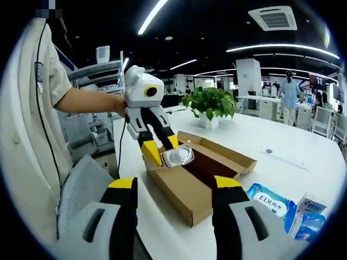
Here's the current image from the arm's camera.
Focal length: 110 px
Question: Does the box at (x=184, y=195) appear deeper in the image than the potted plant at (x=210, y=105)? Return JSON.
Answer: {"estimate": false}

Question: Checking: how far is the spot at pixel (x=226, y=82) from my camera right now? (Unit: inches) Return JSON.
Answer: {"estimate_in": 213.0}

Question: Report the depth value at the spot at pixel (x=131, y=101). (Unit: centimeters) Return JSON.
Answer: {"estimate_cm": 20.4}

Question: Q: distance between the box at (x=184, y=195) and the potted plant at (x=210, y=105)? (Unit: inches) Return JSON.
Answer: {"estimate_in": 21.7}

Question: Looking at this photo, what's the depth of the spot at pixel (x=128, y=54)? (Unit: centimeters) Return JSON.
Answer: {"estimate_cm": 323.1}

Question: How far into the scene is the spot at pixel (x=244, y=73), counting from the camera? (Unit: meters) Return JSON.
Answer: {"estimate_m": 4.290}

